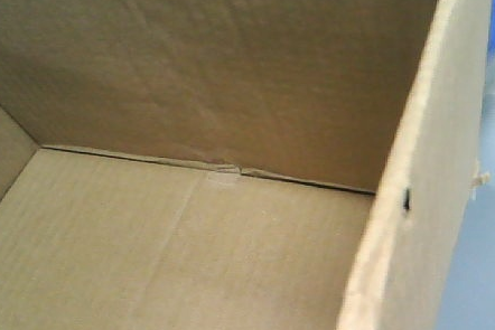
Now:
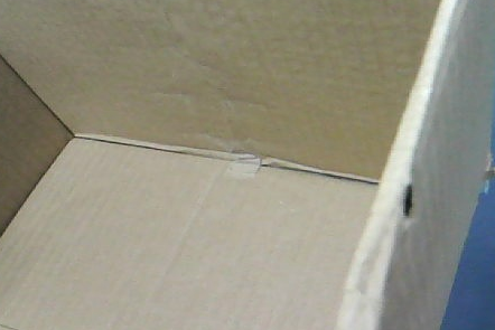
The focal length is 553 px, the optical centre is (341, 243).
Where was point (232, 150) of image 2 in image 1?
[210, 160]
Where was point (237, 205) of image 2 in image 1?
[223, 215]
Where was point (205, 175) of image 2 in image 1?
[188, 185]
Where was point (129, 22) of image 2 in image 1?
[110, 32]
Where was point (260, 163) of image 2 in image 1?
[240, 173]
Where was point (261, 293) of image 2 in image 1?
[252, 305]
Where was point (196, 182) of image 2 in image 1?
[179, 193]
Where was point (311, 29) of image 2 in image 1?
[303, 39]
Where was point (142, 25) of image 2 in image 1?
[125, 34]
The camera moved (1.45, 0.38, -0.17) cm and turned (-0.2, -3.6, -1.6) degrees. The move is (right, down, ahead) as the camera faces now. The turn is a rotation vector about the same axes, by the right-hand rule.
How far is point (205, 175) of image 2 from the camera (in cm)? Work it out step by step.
Match in image 1: (188, 185)
Lens distortion: small
With the camera's turn undone = (188, 185) rotated by (0.2, 3.6, 1.6) degrees = (226, 180)
Shift in x = 226 - 205 = 21 px
Pixels from centre = 226 - 341 = -115 px
Depth = (focal length · move right - pixels from centre · move ahead) / shift = (553 · 1.45 - (-115) · (-0.17)) / 21 = (801.85 - 19.55) / 21 = 782.3 / 21 = 37.3 cm
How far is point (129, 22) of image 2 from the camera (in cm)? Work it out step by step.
Match in image 1: (110, 32)
Lens distortion: small
With the camera's turn undone = (110, 32) rotated by (0.2, 3.6, 1.6) degrees = (155, 29)
Shift in x = 155 - 129 = 26 px
Pixels from centre = 155 - 341 = -186 px
Depth = (focal length · move right - pixels from centre · move ahead) / shift = (553 · 1.45 - (-186) · (-0.17)) / 26 = (801.85 - 31.62) / 26 = 770.23 / 26 = 29.6 cm
